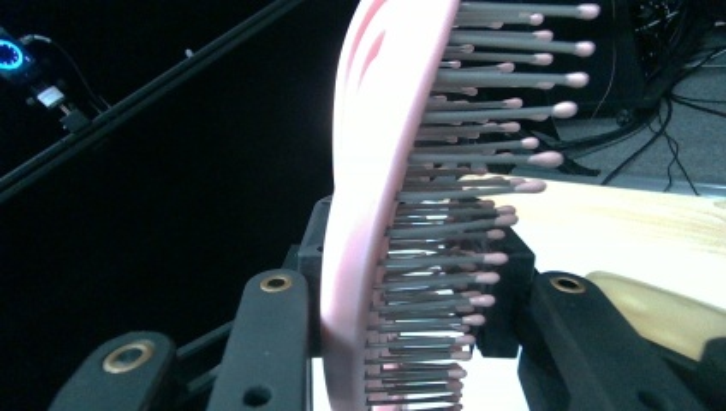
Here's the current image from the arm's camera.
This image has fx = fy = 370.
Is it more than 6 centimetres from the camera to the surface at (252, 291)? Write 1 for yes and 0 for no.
1
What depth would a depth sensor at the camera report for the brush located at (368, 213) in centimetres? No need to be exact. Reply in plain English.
I'd say 6 centimetres.
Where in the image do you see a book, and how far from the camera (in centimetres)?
I can't spot any book.
